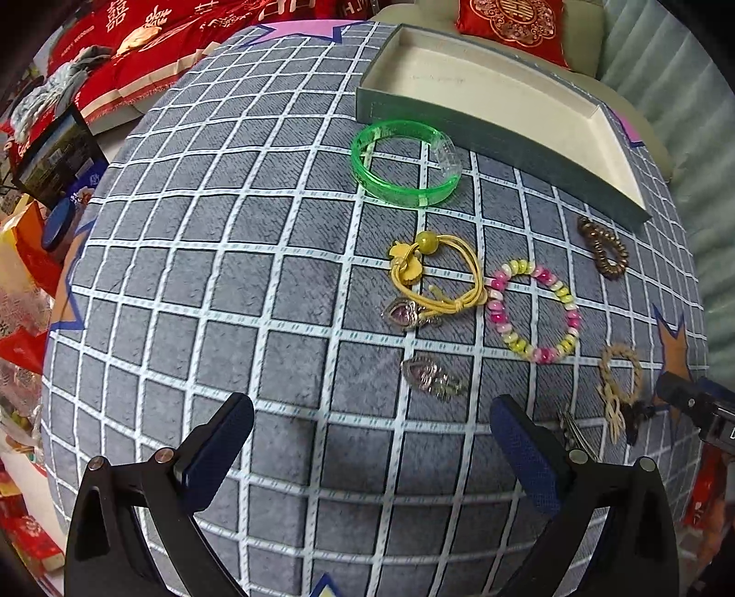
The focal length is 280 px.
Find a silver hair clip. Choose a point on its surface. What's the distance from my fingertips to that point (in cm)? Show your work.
Where the fingertips would meet: pixel (370, 387), depth ≈ 13.1 cm
Silver hair clip: pixel (425, 376), depth ≈ 14.0 cm
Ahead = object depth − fingertip depth = 14.0 − 13.1 = 0.9 cm
Right of the fingertips ≈ 2.8 cm
Down from the fingertips ≈ -0.3 cm
Straight-line distance = √(ahead² + right² + down²) = √(0.9² + 2.8² + (-0.3)²) = 3.0 cm
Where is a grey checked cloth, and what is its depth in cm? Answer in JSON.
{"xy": [233, 264], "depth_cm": 15.1}
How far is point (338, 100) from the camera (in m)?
0.194
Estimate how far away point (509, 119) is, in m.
0.203
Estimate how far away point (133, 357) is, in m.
0.132
